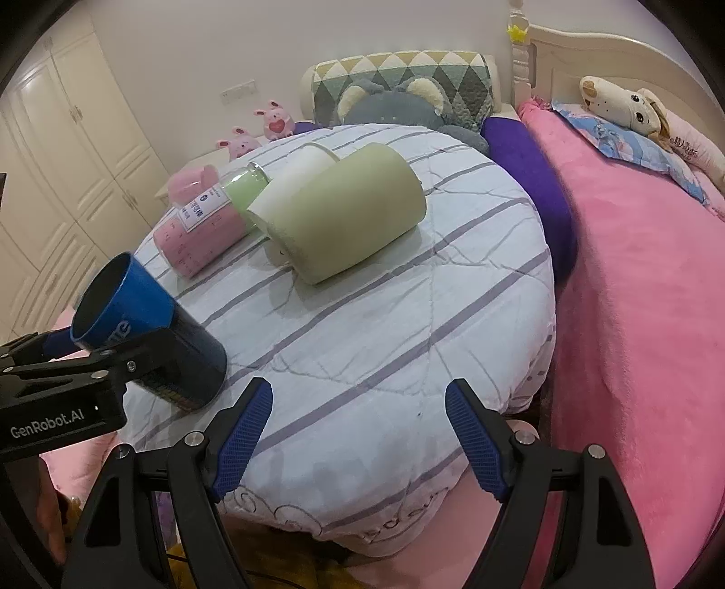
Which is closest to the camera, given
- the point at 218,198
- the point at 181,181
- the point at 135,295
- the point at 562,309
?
the point at 135,295

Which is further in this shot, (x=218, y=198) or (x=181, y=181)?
(x=181, y=181)

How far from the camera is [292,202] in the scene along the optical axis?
0.587ft

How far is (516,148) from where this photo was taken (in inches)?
21.03

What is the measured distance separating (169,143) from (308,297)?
6.611 feet

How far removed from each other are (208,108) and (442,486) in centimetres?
179.1

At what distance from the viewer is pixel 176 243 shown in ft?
0.722

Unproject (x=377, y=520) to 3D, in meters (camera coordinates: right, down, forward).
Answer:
(0.012, 0.123, 0.129)

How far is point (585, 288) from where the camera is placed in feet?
1.285

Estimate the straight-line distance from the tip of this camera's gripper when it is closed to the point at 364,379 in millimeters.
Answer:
33

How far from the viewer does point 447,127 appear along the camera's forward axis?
68.4 cm

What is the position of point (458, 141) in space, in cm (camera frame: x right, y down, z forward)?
(13.9, -23.2, 31.6)

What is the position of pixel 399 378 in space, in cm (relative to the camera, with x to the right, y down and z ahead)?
(2.5, 3.9, 15.8)

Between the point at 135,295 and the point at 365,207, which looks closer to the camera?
the point at 135,295

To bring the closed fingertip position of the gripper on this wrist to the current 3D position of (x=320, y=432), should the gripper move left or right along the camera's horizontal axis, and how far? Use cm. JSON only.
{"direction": "left", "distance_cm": 2.2}

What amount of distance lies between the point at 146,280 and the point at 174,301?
3.0 centimetres

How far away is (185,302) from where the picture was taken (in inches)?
9.52

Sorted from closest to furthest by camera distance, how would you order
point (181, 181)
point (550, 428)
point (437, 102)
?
point (181, 181), point (550, 428), point (437, 102)

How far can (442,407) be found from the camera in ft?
0.472

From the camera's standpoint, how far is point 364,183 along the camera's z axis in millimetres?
172

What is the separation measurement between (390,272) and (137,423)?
0.834 ft

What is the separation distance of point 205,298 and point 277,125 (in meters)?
0.832

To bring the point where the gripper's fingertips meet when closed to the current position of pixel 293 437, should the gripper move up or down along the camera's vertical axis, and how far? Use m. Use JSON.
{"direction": "down", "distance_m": 0.038}

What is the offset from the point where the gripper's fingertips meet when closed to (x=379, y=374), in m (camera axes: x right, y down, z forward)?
(0.012, 0.001, 0.032)

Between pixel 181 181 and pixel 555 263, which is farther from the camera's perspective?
pixel 555 263

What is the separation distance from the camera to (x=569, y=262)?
0.450 meters

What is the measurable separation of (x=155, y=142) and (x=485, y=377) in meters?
2.255
